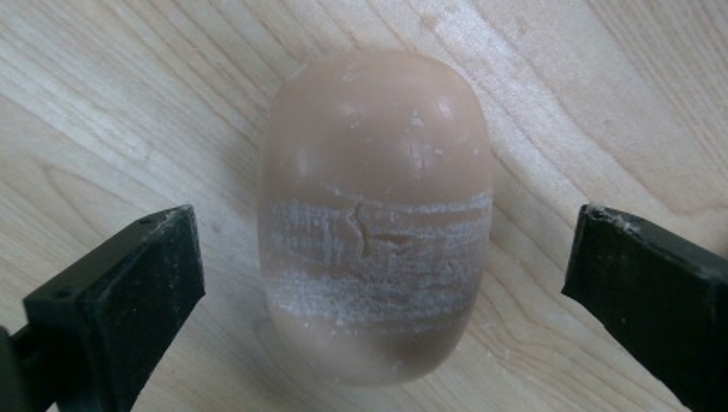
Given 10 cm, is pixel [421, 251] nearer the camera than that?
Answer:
Yes
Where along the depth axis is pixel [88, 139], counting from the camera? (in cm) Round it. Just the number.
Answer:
10
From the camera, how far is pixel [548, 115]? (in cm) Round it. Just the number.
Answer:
10
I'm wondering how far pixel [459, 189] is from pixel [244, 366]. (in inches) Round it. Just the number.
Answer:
4
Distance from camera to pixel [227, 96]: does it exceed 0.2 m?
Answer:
No
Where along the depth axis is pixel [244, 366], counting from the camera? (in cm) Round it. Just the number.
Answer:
13
